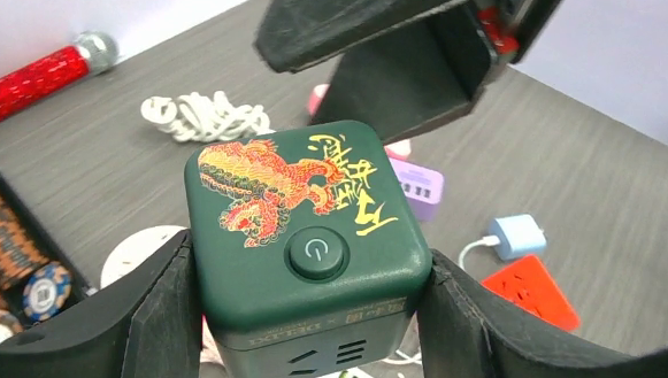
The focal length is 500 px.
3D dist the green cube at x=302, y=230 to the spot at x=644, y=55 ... 75.8 centimetres
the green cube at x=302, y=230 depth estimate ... 11.7 centimetres
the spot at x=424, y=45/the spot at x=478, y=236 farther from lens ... the spot at x=478, y=236
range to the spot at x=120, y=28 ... 65.3 centimetres
